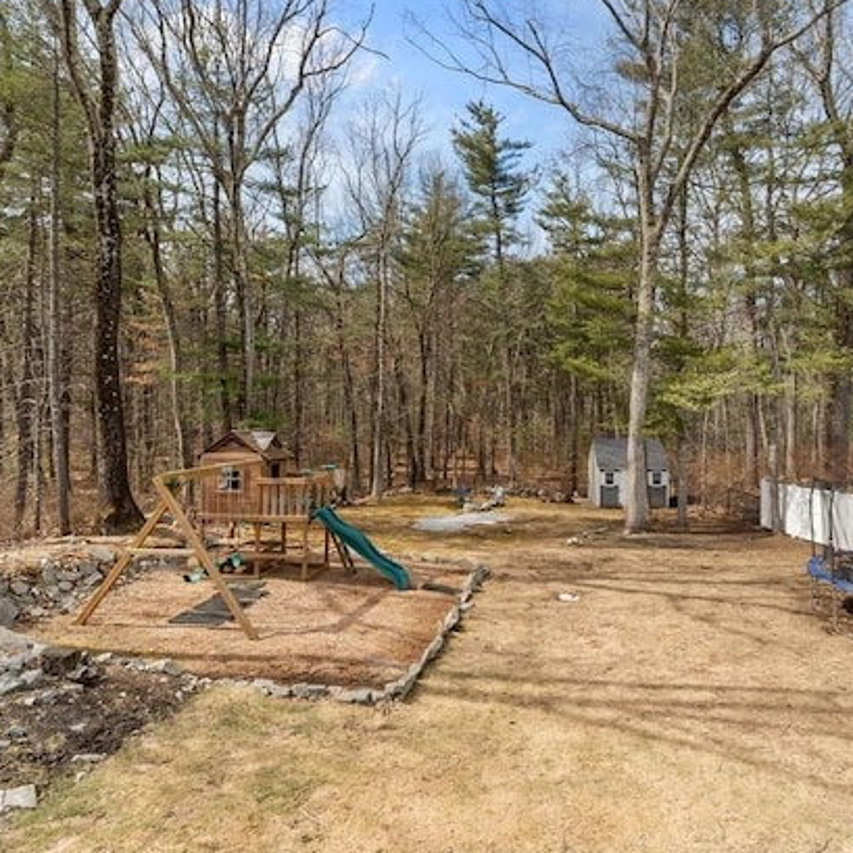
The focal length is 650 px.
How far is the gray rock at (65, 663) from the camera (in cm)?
427.3
